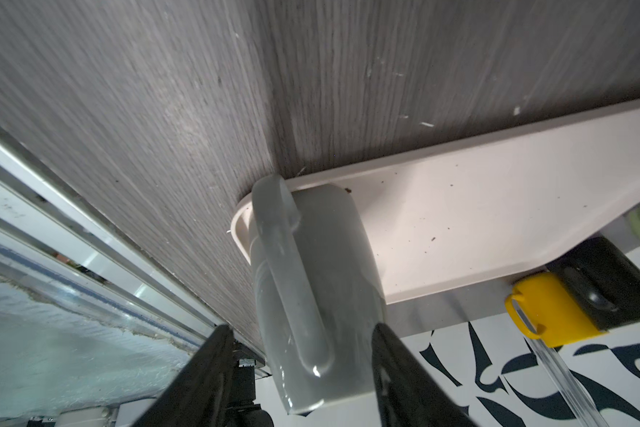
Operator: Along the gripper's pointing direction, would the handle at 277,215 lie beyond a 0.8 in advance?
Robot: yep
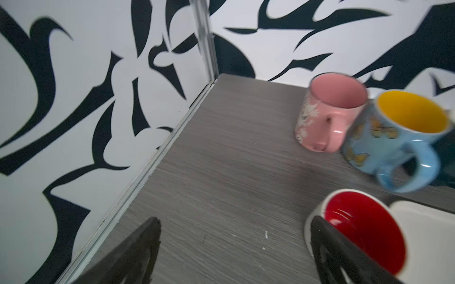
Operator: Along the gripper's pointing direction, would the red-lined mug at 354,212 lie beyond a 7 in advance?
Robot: nope
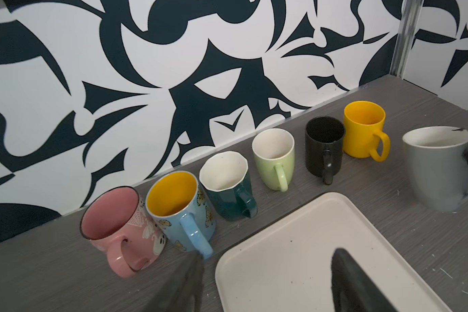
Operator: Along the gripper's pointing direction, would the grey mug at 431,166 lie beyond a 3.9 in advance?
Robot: yep
